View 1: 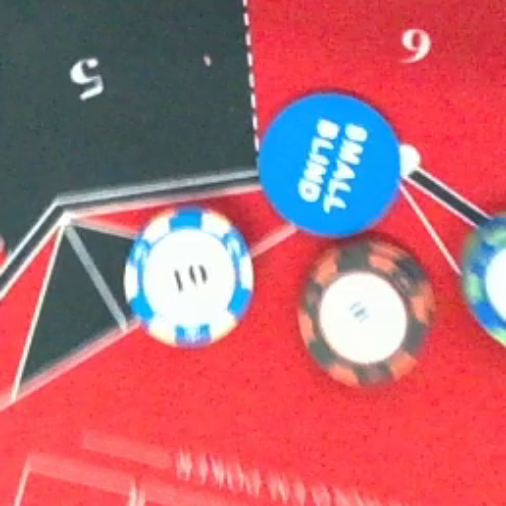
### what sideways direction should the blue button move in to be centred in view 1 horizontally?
left

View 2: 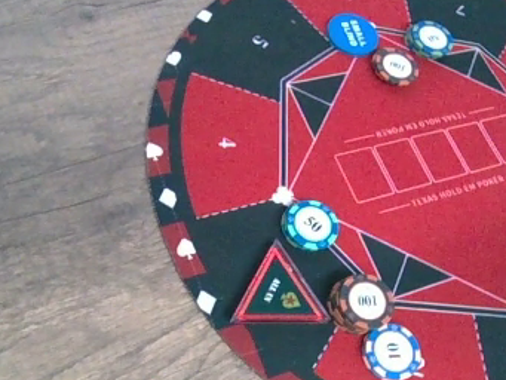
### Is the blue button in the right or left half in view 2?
right

